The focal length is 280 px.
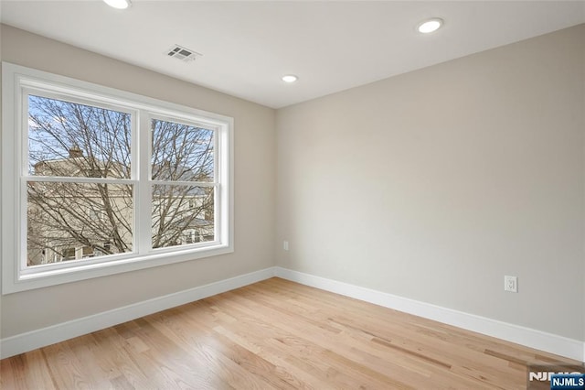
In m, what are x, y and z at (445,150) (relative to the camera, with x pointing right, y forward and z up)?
(1.46, 2.64, 0.42)

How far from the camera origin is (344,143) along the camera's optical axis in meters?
3.39

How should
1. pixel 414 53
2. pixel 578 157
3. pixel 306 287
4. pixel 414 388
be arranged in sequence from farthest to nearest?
pixel 306 287 → pixel 414 53 → pixel 578 157 → pixel 414 388

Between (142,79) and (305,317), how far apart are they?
2.88 meters

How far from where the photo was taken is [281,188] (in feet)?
13.5

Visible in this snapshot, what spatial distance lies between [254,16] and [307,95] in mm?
1658

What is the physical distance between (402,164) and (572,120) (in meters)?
1.28

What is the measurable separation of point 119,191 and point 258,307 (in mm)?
1840

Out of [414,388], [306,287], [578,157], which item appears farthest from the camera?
[306,287]

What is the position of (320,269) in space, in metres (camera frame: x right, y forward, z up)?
(0.36, 3.63, -0.98)

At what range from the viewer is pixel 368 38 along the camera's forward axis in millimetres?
2252

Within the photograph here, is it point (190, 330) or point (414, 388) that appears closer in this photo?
point (414, 388)

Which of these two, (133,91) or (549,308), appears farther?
(133,91)

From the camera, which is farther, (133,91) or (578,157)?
(133,91)

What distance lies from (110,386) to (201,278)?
1543 millimetres

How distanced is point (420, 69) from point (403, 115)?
47 cm

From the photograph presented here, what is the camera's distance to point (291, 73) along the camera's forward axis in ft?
9.57

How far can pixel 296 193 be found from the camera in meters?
3.92

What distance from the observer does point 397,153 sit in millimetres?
2957

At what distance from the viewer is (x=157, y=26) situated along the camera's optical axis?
210cm

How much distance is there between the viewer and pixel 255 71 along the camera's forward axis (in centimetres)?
288

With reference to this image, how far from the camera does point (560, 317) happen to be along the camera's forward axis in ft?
6.93

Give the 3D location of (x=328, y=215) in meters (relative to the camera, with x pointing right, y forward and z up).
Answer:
(0.46, 3.55, -0.26)
